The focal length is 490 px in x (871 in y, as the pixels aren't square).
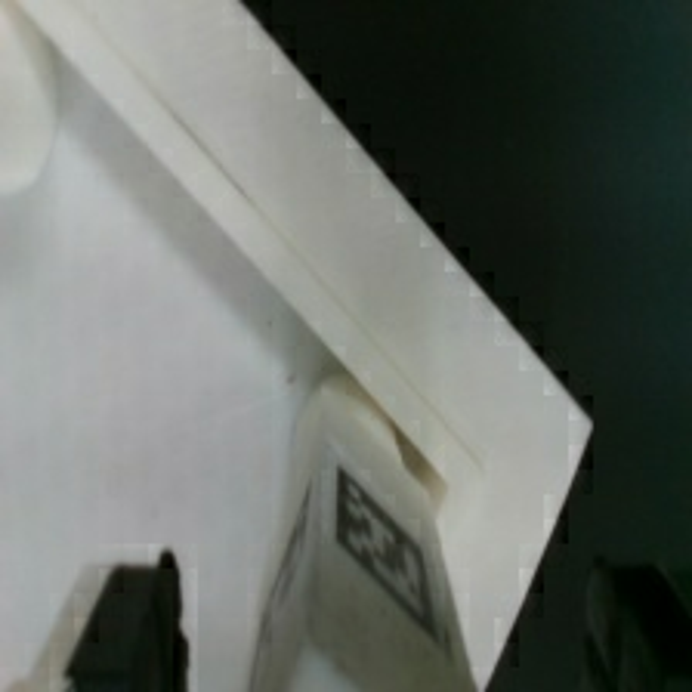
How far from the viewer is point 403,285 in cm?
11.7

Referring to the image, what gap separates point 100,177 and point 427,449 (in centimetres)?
10.0

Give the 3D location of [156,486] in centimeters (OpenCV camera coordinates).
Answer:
(-5.9, 2.5, 14.8)

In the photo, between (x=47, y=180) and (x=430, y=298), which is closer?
(x=430, y=298)

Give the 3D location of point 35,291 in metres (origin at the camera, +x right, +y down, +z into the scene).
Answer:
(-0.091, -0.008, 0.141)

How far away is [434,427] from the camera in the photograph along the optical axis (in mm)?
122

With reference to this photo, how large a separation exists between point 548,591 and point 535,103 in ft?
0.283

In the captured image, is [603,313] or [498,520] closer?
[498,520]

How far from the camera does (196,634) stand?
0.154m

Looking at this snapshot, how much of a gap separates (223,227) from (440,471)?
6.3 cm

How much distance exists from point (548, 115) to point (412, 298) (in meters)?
0.058

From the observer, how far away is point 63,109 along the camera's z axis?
13.6cm

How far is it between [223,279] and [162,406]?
29 millimetres

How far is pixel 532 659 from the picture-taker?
0.526ft

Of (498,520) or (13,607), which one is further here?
(13,607)

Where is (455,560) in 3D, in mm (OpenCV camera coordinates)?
(27, 32, 126)

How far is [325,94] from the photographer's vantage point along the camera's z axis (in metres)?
0.139

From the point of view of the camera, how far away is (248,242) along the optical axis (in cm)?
11.5

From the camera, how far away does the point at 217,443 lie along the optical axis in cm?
14.8

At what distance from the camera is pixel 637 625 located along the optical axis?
0.238 ft

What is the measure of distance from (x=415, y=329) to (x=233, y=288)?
5.6 cm
